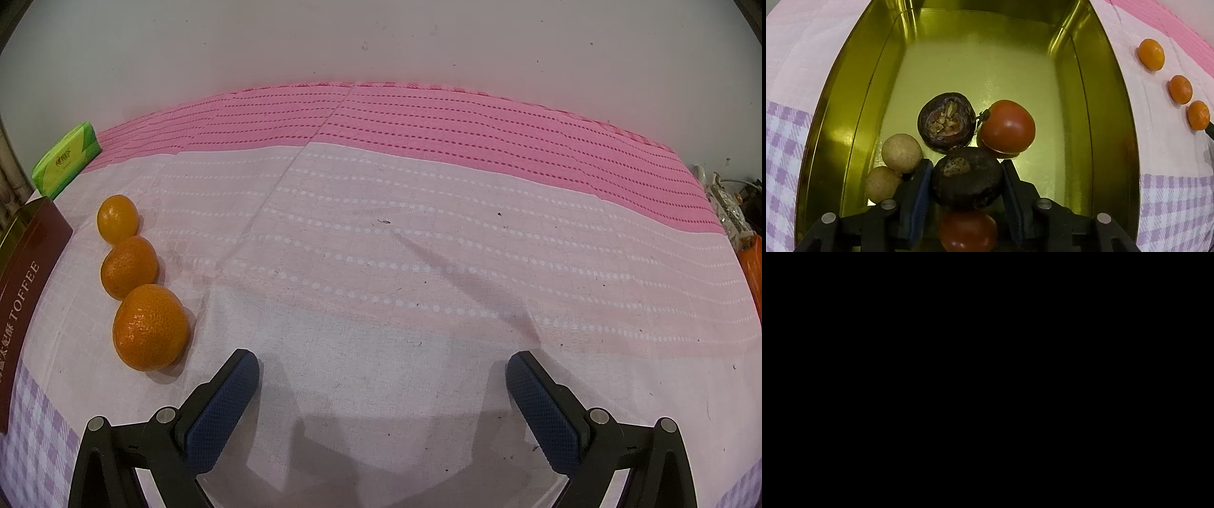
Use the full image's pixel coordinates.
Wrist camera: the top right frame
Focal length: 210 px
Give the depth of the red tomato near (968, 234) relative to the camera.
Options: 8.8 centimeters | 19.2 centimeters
8.8 centimeters
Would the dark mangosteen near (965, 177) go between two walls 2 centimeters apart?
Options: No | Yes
No
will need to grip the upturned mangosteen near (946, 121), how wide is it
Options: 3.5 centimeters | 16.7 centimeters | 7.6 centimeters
3.5 centimeters
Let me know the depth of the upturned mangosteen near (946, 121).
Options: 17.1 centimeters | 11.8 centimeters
11.8 centimeters
